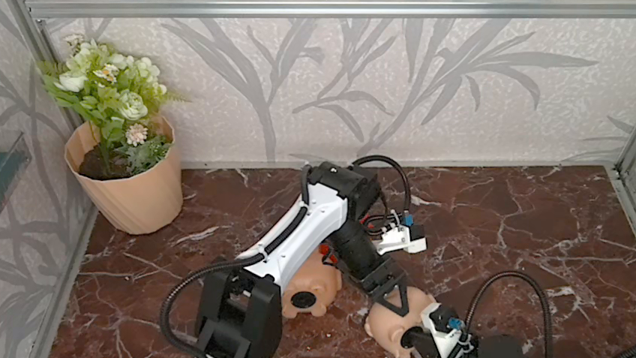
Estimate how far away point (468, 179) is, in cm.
121.2
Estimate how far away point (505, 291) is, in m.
1.029
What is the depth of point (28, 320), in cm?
100.9
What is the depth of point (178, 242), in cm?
110.0
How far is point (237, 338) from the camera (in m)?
0.657
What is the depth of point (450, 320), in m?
0.771
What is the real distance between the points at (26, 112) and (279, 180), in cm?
49.7
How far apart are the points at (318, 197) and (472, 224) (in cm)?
48.8
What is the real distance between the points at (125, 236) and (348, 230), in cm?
51.6
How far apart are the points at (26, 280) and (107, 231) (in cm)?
17.0
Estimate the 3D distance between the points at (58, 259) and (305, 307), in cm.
54.4
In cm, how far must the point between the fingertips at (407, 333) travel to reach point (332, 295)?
14.9
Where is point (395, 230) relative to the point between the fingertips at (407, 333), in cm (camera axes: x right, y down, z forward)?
-2.0, -16.8, -0.3
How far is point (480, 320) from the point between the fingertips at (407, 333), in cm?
17.1
